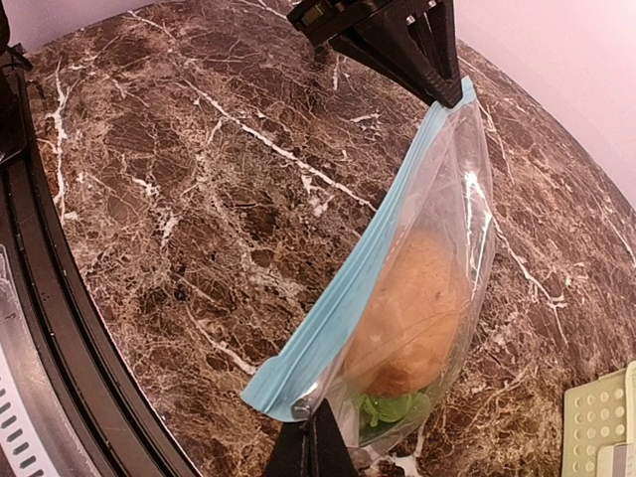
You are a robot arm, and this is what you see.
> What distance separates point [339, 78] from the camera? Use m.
0.386 metres
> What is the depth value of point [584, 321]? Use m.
0.279 metres
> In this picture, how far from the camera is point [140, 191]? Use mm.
264 millimetres
